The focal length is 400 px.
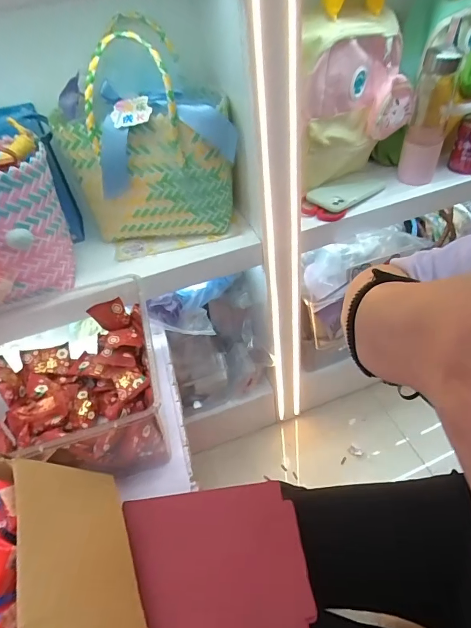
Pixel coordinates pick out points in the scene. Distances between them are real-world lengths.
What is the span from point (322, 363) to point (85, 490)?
27.74 inches

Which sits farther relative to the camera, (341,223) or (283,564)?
(341,223)

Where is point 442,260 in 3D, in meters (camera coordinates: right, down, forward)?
(0.170, -0.044, 0.320)

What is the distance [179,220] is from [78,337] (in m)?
0.289

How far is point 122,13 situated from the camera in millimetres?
595

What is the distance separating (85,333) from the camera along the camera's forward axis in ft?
2.413

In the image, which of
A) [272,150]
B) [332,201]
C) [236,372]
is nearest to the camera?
[272,150]

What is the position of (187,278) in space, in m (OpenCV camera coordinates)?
(-0.081, -0.061, 0.672)

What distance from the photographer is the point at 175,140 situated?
58.4 centimetres

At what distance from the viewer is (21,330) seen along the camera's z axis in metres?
0.635

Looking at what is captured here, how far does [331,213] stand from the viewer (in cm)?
68.9

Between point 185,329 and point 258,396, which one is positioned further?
point 258,396

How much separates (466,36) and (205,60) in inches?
17.18

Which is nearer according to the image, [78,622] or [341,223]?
[78,622]

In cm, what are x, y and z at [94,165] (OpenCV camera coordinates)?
(-21.7, -22.9, 61.3)

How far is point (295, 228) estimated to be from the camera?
2.355 feet

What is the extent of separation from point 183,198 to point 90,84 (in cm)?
19.7

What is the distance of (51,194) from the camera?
22.62 inches

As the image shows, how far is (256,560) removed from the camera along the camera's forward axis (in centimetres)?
40.9

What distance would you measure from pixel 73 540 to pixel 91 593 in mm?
48

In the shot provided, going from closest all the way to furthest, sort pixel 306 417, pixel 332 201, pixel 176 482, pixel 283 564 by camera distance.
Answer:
pixel 283 564
pixel 176 482
pixel 332 201
pixel 306 417

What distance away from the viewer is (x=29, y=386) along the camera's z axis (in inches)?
23.74

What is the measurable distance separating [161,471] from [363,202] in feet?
1.820
